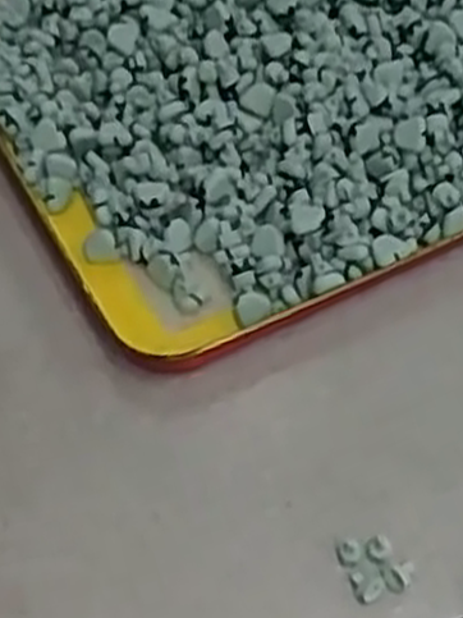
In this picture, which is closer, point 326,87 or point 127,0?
point 326,87

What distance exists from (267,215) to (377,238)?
41 mm

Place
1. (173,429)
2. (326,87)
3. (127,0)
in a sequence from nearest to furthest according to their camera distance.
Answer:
1. (173,429)
2. (326,87)
3. (127,0)

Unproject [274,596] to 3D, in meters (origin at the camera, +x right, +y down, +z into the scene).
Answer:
(0.012, 0.083, 0.287)

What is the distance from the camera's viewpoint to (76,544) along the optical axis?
0.996ft

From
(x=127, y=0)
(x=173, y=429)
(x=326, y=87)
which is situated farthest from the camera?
(x=127, y=0)

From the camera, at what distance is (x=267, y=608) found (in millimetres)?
286

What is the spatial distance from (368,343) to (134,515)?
9.7 cm

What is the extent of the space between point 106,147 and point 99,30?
0.064 meters

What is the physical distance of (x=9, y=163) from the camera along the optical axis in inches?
15.06

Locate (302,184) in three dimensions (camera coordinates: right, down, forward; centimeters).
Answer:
(2.5, -4.3, 36.2)

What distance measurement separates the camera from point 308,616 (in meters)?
0.283

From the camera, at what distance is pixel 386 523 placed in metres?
0.296

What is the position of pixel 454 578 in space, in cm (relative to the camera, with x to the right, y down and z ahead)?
(6.5, 7.9, 28.7)

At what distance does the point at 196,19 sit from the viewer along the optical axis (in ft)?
1.373

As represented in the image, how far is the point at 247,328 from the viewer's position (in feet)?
1.084

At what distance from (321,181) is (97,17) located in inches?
4.84

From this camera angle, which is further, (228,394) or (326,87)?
(326,87)

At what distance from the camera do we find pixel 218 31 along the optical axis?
0.401 m

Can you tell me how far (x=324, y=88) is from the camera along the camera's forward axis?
374 mm

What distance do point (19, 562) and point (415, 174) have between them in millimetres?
188

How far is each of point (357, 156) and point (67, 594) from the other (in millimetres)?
180

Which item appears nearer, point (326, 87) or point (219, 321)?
point (219, 321)
